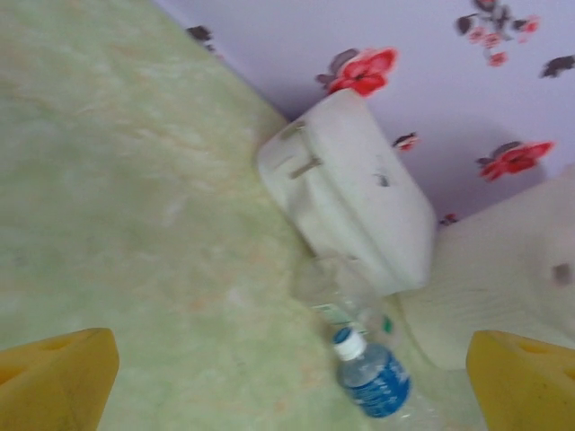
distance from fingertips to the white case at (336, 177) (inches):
12
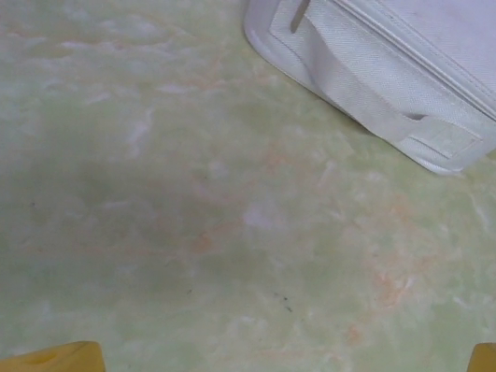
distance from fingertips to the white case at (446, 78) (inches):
10
